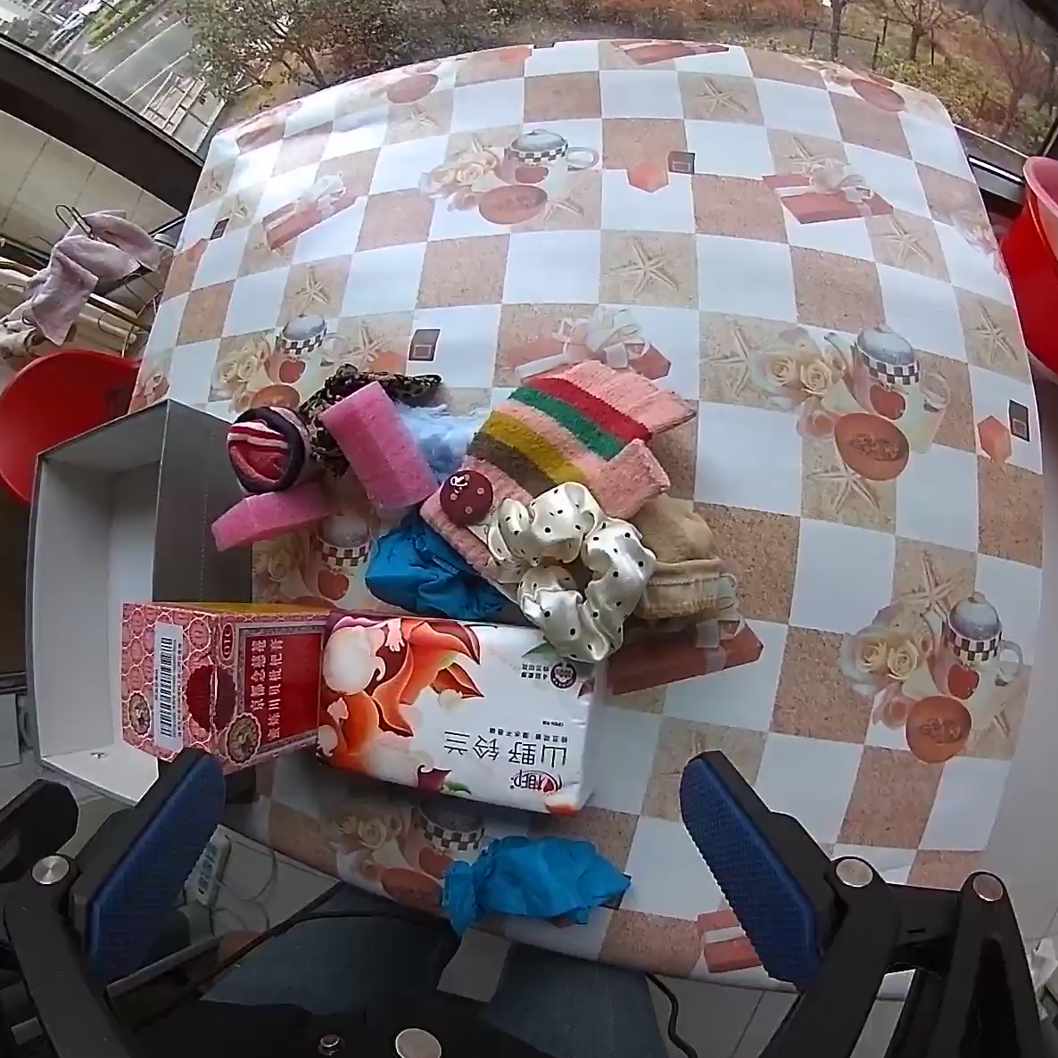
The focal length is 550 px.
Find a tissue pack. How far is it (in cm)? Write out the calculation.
Location: (475, 711)
Opposite edges: (449, 793), (465, 622)
Span in the image = √((465 - 449)² + (793 - 622)²) = 172 px
Physical span ≈ 9.2 cm
Distance from the camera = focal length · physical span / span in the image = 550 · 9.2 / 172 = 29.4 cm
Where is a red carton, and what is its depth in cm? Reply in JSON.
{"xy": [222, 679], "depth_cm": 23.5}
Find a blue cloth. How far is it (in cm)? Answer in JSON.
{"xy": [520, 876], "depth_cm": 27.2}
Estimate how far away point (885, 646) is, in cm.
24.8
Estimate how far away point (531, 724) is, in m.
0.261
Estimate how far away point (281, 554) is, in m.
0.401
